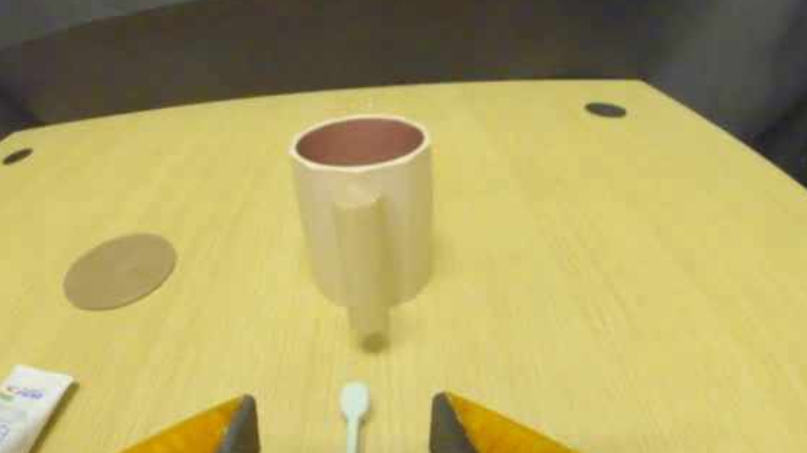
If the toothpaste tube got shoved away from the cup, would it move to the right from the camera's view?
no
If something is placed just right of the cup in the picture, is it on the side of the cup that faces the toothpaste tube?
no
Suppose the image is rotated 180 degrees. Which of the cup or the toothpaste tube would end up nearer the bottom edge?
the cup
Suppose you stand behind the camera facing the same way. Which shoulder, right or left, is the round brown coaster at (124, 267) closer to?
left
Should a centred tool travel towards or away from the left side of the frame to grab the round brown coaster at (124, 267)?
towards
